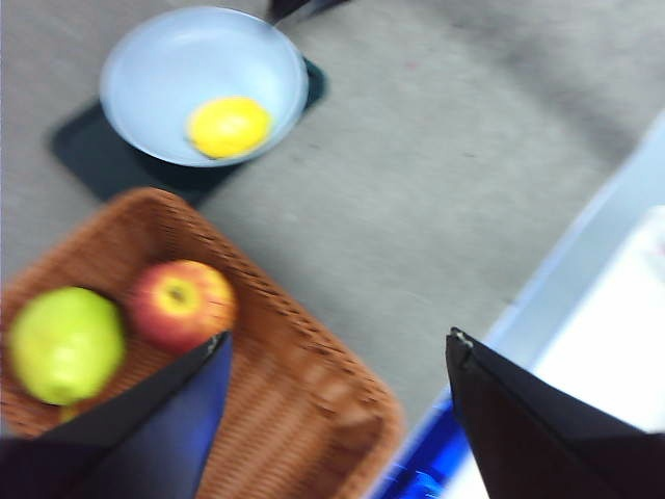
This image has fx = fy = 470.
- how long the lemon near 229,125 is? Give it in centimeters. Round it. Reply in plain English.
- The estimate for the length of the lemon near 229,125 is 8 cm.
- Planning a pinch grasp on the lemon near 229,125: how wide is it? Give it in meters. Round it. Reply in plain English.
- The span of the lemon near 229,125 from edge to edge is 0.06 m.
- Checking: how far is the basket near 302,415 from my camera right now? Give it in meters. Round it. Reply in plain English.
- The distance from the camera to the basket near 302,415 is 0.39 m.
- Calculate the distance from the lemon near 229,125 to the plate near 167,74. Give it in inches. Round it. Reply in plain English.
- In the real scene, the lemon near 229,125 and the plate near 167,74 are separated by 6 in, point to point.
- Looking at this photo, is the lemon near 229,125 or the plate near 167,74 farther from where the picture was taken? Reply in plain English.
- Of the lemon near 229,125 and the plate near 167,74, the more distant from the viewpoint is the plate.
